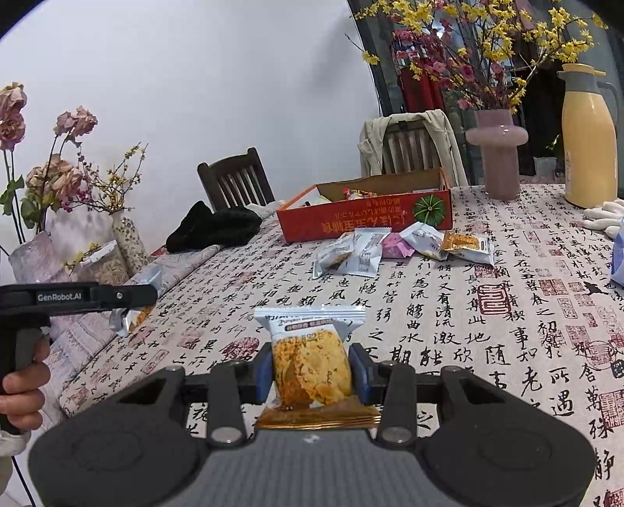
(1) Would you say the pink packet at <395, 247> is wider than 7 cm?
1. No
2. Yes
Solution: 1.
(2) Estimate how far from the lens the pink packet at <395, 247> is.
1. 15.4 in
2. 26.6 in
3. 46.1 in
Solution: 1.
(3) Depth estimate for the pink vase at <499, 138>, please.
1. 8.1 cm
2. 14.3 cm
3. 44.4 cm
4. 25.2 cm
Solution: 3.
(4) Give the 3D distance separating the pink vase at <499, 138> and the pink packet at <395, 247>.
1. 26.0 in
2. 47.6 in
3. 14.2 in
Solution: 3.
